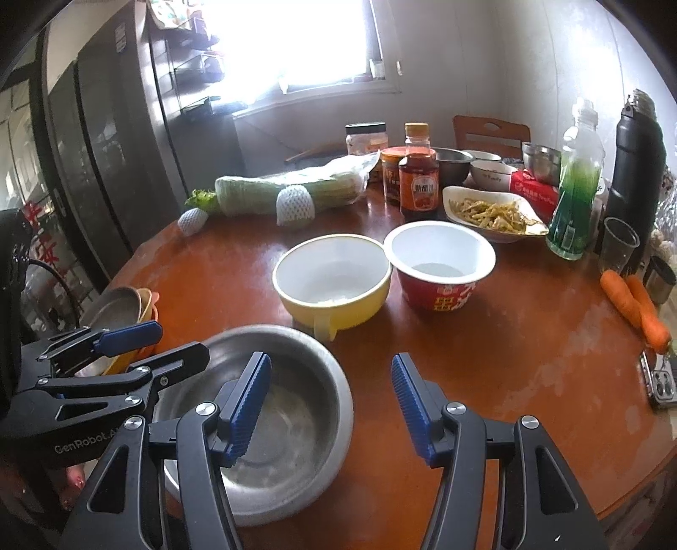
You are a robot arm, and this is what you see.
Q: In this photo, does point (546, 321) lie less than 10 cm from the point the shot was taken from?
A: No.
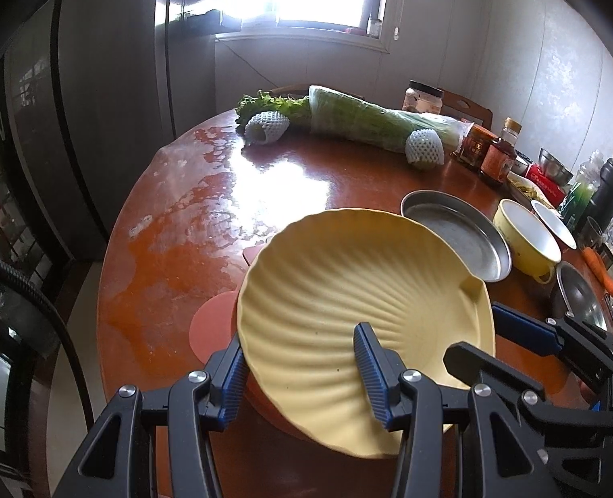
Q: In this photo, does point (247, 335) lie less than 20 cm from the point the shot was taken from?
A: Yes.
